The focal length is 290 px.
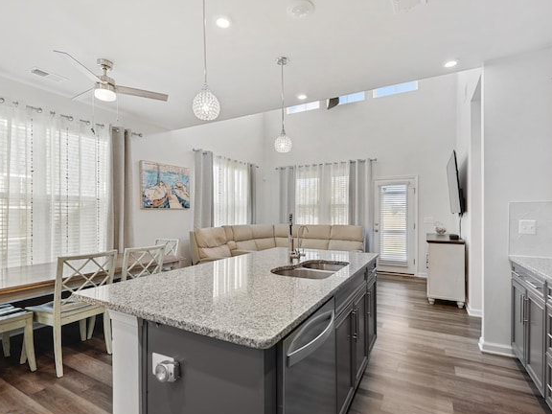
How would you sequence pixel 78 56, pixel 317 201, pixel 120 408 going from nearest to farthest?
1. pixel 120 408
2. pixel 78 56
3. pixel 317 201

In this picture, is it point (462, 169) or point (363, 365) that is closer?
point (363, 365)

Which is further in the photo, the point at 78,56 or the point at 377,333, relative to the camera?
the point at 377,333

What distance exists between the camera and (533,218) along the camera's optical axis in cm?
248

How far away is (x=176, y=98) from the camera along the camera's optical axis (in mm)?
3533

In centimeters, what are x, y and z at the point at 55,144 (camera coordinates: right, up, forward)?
(-261, 74, 333)

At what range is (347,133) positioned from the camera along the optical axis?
658cm

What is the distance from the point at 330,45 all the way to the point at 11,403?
3.54 metres

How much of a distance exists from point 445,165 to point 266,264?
16.3 ft

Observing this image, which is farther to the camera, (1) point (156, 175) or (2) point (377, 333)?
(1) point (156, 175)

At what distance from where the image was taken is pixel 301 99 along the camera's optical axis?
12.0ft

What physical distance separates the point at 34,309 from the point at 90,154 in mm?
2051

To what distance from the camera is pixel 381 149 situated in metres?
6.19

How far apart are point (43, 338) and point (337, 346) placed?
3.20m

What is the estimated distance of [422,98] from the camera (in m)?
5.87

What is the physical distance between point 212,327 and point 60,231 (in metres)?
3.35

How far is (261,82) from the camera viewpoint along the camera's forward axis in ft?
10.3

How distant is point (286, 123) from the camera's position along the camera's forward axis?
7.31 meters

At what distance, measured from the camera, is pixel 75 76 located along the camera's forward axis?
9.72 ft

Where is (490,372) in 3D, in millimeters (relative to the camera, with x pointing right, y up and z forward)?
(1742, -1349, 2336)

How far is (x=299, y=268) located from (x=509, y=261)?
1929mm

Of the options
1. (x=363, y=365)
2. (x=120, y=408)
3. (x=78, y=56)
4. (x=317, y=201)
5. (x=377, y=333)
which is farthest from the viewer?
(x=317, y=201)

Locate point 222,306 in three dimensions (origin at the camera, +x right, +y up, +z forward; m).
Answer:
(-0.23, -0.42, 1.19)
